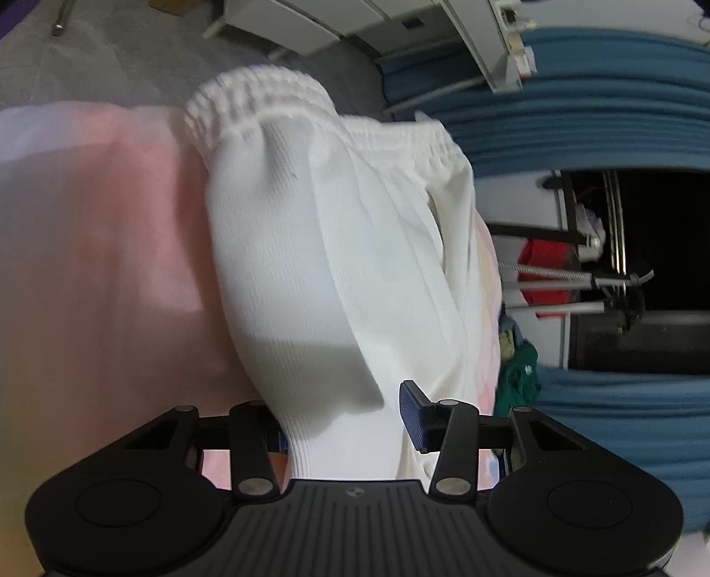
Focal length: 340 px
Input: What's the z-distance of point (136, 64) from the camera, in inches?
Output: Point (136, 64) sits about 25.1 inches away.
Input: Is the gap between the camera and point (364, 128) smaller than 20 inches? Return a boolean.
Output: true
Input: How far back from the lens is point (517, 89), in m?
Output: I'd say 1.499 metres.
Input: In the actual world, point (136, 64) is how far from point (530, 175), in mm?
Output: Just about 1926 millimetres.
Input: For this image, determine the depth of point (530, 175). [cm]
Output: 169.3 centimetres or so.
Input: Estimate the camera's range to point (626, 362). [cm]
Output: 155.9 centimetres from the camera.
